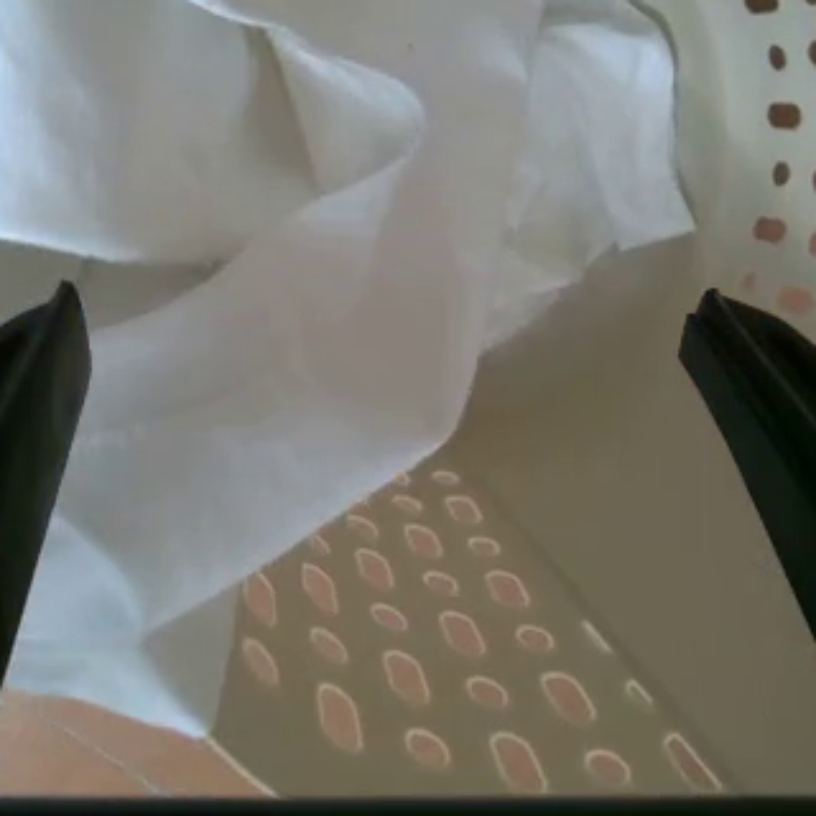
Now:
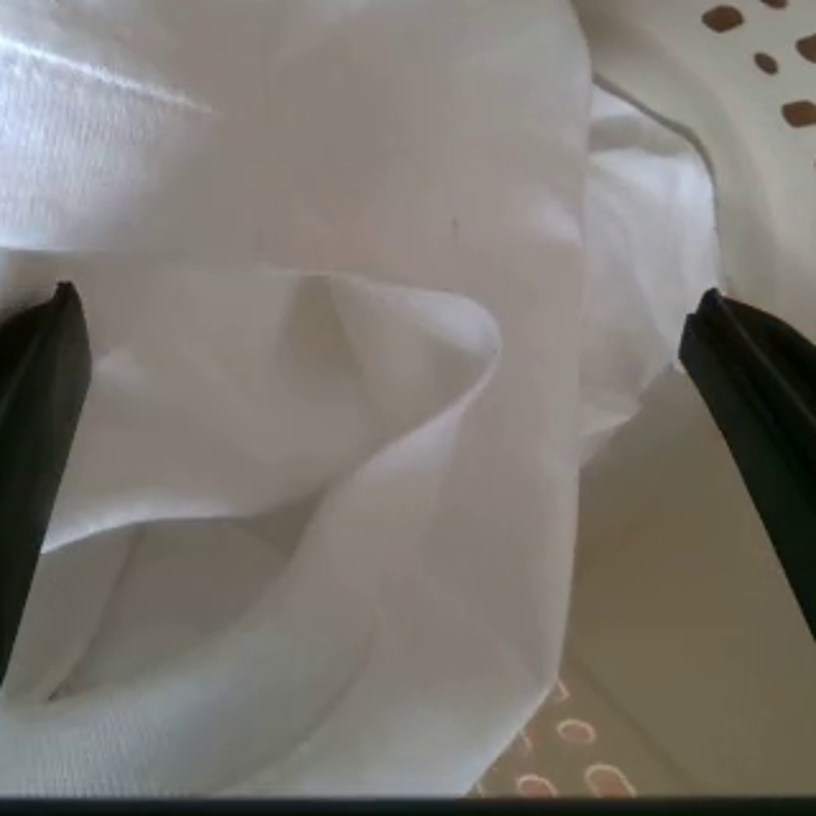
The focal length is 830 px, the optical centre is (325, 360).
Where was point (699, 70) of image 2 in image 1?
out of view
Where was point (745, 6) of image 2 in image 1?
out of view
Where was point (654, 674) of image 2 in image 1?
[560, 506]
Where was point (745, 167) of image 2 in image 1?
[706, 53]
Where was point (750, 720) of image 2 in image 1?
[637, 545]
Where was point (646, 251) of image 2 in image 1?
[604, 128]
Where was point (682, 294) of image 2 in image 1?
[632, 177]
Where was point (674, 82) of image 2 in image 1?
out of view
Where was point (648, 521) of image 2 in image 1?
[577, 382]
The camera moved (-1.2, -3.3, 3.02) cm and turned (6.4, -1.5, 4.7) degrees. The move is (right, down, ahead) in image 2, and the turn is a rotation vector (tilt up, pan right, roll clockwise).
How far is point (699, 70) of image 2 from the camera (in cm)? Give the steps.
In image 1: out of view, so can't triangulate
Estimated depth: about 40.7 cm
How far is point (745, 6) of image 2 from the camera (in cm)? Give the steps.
In image 1: out of view, so can't triangulate
Estimated depth: about 35.3 cm
